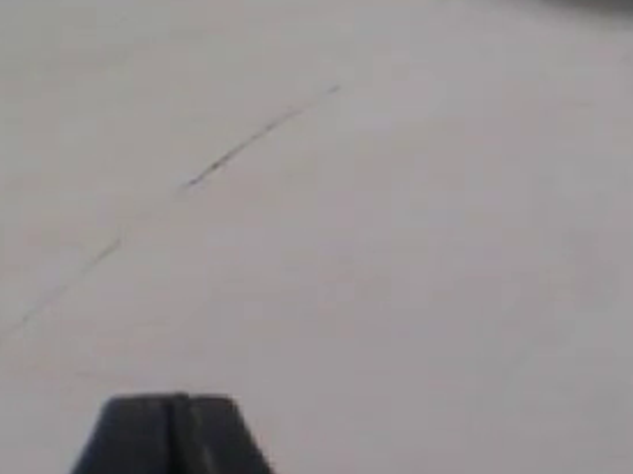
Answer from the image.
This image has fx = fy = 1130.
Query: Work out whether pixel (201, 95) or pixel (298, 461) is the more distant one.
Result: pixel (201, 95)
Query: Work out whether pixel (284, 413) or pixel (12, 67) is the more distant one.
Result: pixel (12, 67)
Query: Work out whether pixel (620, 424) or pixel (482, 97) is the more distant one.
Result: pixel (482, 97)
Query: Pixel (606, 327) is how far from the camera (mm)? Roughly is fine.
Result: 306
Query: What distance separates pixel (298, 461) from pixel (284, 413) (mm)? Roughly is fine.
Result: 15
